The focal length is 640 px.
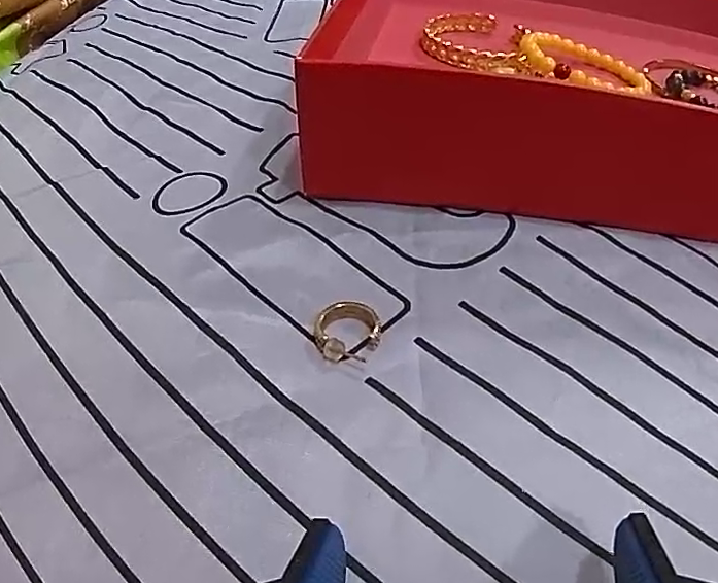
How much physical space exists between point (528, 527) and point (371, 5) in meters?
0.24

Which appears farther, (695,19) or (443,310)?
(695,19)

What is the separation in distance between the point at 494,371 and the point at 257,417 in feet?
0.20

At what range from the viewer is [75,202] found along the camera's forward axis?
8.42 inches

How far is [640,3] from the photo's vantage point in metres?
0.34

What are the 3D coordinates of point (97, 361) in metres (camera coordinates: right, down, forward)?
(-0.072, 0.017, 0.162)

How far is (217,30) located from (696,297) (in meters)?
0.28

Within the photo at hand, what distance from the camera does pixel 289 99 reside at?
26.2 cm

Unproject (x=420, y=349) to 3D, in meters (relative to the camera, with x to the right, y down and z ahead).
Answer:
(0.016, 0.015, 0.162)

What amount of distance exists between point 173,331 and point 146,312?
0.01 meters

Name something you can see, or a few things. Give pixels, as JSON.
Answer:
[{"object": "gold ring", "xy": [347, 334]}]

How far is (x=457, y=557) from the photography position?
12.2 cm

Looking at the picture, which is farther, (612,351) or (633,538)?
(612,351)

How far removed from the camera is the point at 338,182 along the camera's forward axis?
201 millimetres

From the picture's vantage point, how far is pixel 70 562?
0.12 m

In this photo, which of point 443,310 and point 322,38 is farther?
point 322,38

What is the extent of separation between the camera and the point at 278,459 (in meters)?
0.14

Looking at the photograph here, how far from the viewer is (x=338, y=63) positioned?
0.562 feet
